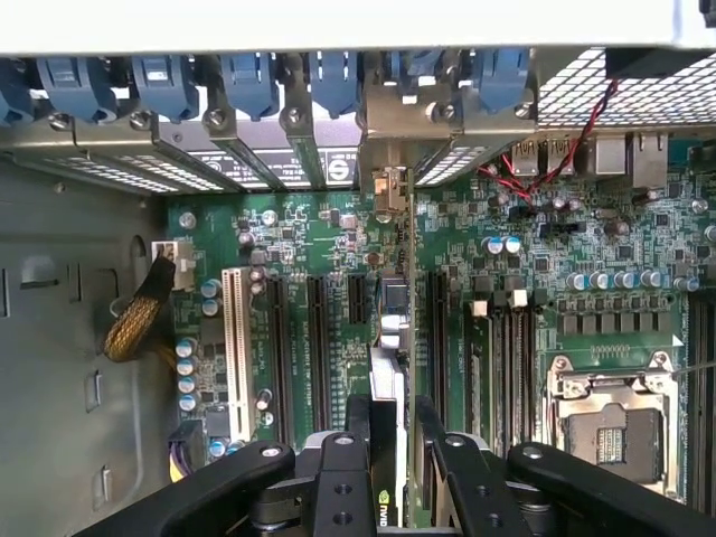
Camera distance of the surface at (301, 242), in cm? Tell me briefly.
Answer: 22.5 centimetres or so.
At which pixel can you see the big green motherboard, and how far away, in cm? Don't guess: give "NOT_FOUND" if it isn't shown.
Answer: (337, 242), 22.5 centimetres
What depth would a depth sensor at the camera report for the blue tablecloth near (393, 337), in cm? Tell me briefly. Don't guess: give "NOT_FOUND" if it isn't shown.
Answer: NOT_FOUND
